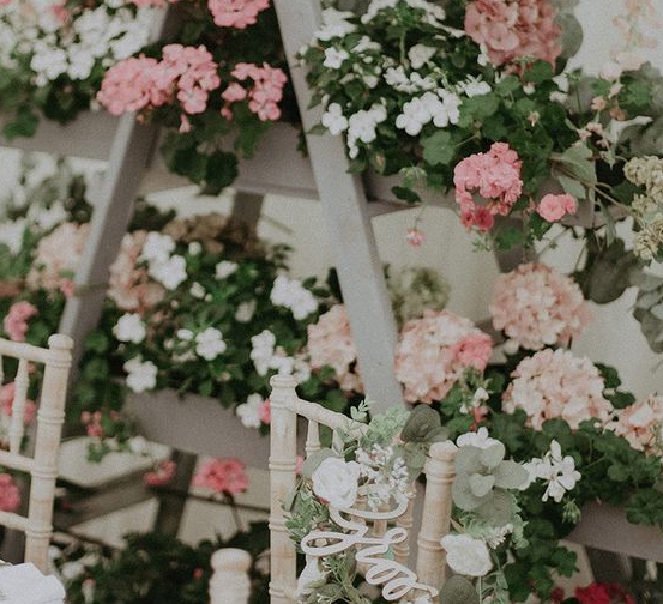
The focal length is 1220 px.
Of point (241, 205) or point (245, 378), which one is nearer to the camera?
point (245, 378)

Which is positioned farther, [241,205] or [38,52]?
[241,205]

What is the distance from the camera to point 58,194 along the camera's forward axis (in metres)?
2.74

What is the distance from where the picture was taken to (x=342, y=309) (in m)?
2.13

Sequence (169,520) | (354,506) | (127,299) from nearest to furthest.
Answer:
(354,506)
(127,299)
(169,520)

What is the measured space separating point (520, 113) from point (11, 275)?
45.9 inches

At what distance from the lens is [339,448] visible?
140cm

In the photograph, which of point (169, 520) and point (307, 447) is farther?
point (169, 520)

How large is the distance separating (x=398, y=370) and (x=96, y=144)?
0.74m

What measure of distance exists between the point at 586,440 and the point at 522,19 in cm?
70

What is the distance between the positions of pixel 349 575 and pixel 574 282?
34.4 inches

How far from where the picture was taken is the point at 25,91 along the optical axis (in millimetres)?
2295

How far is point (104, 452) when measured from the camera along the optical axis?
227cm

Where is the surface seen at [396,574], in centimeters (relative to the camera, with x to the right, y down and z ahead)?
(7, 30, 137)

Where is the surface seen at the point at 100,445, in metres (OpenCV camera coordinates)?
(-0.43, 0.27, 2.29)

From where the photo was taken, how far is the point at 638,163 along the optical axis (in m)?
1.87

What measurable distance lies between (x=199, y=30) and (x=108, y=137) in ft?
0.96

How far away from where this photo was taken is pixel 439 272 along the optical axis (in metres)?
2.53

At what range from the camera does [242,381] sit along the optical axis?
2.19 m

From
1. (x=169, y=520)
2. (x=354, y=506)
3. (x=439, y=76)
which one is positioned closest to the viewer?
(x=354, y=506)

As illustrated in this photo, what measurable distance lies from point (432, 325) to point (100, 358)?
66cm

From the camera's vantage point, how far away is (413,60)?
1989mm

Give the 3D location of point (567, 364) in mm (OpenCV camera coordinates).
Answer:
(377, 100, 1974)
